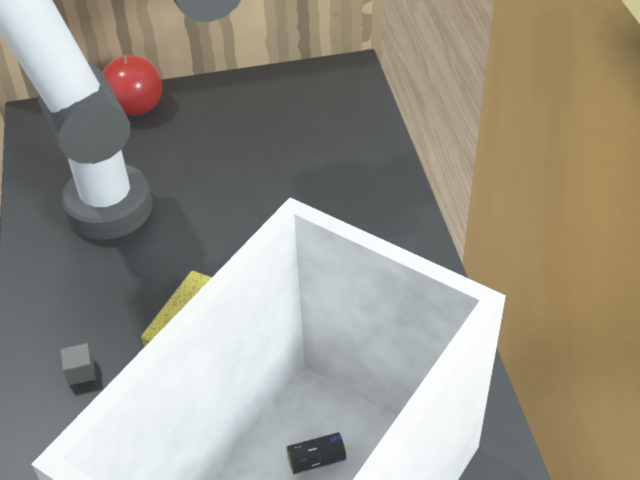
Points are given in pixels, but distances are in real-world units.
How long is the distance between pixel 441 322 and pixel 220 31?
2.063 feet

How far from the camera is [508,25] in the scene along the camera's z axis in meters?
1.28

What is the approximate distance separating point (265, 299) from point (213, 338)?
0.07m

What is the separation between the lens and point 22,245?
1.07 meters

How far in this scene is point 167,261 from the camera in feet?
3.44

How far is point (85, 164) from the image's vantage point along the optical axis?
1.01 metres

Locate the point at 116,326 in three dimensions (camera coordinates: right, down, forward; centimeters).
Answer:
(-21.3, 9.0, 98.8)

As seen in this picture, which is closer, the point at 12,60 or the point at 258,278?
the point at 258,278

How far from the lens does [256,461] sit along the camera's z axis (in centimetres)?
87.1

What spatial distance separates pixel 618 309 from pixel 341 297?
1.339ft

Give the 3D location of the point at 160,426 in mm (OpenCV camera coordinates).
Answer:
(-124, 145, 734)

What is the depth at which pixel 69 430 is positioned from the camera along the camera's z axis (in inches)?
25.50

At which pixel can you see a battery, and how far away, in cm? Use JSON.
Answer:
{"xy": [316, 453], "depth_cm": 84.8}

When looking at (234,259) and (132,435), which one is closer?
(132,435)

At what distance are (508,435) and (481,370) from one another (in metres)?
0.16

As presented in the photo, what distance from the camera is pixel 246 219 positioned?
1.09 m

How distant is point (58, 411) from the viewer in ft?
3.01

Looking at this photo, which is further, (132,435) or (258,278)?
(258,278)
